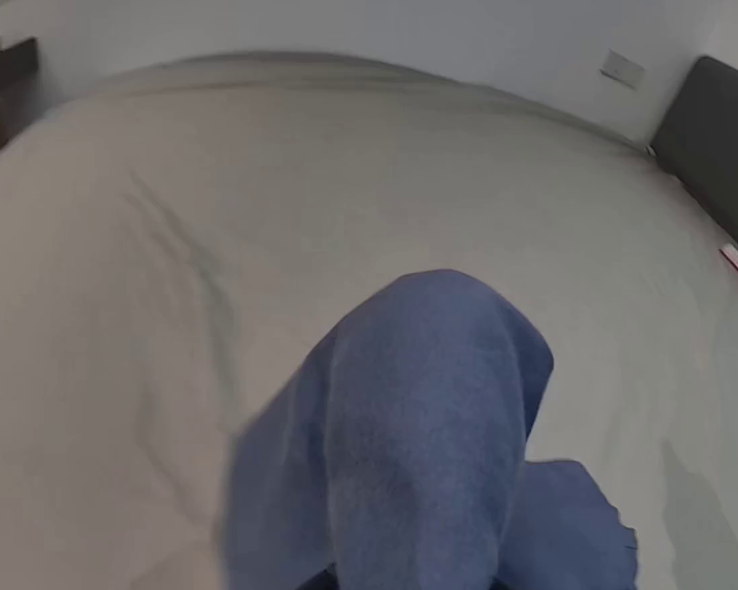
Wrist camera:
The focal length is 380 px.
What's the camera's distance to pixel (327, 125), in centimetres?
approximately 65.7 centimetres
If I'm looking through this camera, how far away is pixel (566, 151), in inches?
approximately 32.3 inches
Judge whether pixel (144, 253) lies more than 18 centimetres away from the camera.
yep
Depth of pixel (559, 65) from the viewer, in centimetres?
approximately 107.9 centimetres
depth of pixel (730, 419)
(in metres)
approximately 0.317 metres
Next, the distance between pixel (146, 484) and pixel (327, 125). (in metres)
approximately 0.624 metres
